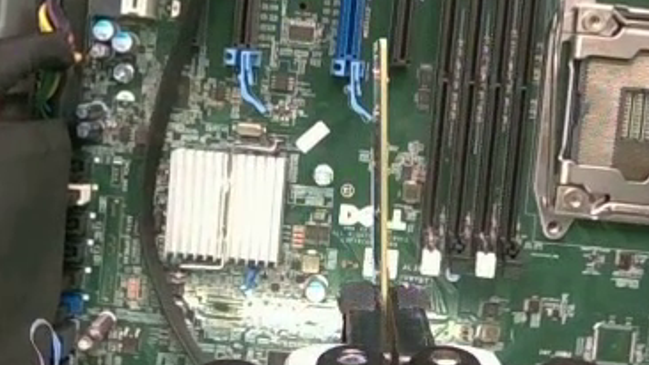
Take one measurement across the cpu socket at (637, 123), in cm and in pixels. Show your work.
Real span ≈ 8.3 cm
Opposite edges: (629, 222), (648, 10)
Apparent span = √((648 − 629)² + (222 − 10)²) = 213 px
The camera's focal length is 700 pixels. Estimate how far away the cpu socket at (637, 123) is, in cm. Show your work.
Distance = focal length × real span ÷ apparent span = 700 × 8.3 ÷ 213 = 27.3 cm
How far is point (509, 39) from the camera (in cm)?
27.3
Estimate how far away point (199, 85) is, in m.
0.276
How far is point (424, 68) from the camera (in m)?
0.276
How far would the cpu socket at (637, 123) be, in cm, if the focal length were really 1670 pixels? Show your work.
Distance = focal length × real span ÷ apparent span = 1670 × 8.3 ÷ 213 = 65.1 cm
